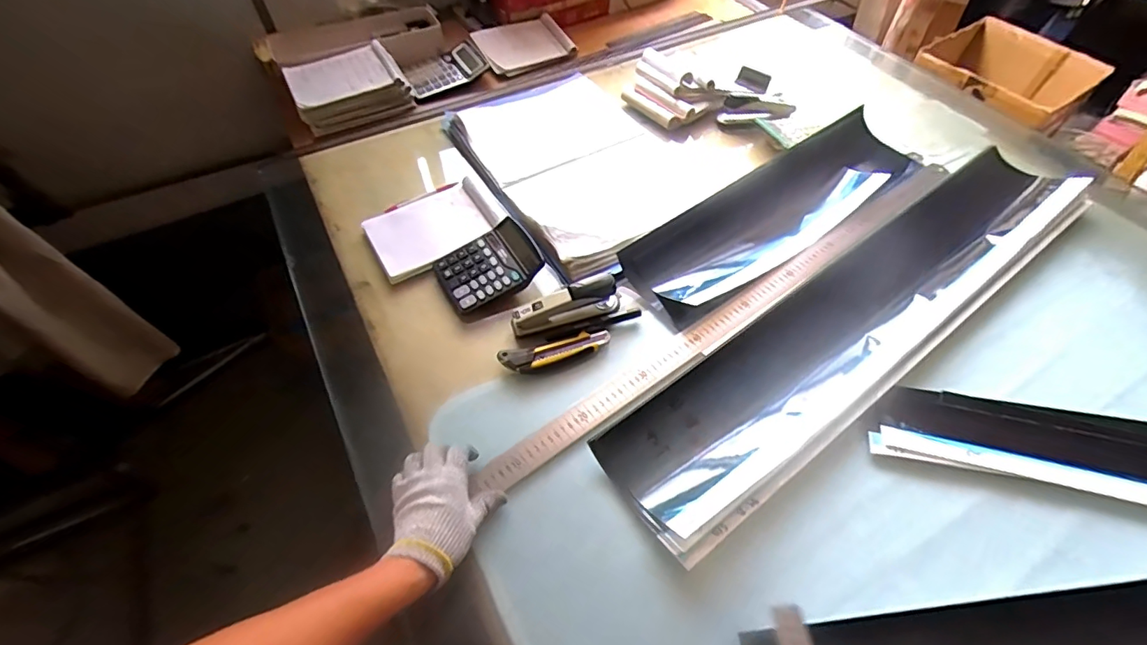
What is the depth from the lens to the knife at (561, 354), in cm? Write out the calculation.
Edges: (499, 363), (611, 337)
True size across the line of sight ≈ 15.2 cm
Size in pixels = sqrt((611 - 499)^2 + (363 - 337)^2) = 115 px
Focal length ≈ 500 px
Distance = focal length * true size / size in pixels = 500 * 15.2 / 115 = 66.1 cm
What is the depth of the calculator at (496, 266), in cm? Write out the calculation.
Edges: (445, 297), (533, 241)
True size across the line of sight ≈ 15.3 cm
Size in pixels = sqrt((533 - 445)^2 + (297 - 241)^2) = 104 px
Distance = focal length * true size / size in pixels = 500 * 15.3 / 104 = 73.6 cm
